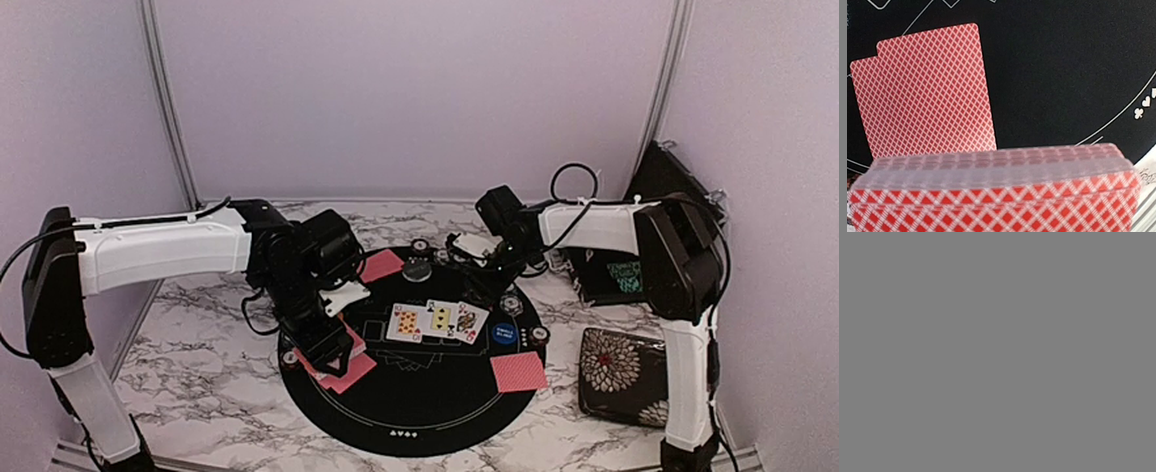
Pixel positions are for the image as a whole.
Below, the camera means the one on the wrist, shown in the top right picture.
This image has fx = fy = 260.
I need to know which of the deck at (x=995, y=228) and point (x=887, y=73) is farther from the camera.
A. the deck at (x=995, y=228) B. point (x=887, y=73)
B
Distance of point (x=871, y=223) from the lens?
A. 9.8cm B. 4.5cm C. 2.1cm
B
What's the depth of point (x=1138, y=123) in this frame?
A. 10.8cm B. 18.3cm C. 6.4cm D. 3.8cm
B
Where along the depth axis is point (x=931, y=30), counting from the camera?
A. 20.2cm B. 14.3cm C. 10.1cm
B
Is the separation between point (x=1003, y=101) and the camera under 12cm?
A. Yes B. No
B
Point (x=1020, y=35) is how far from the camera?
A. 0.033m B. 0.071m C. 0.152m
C
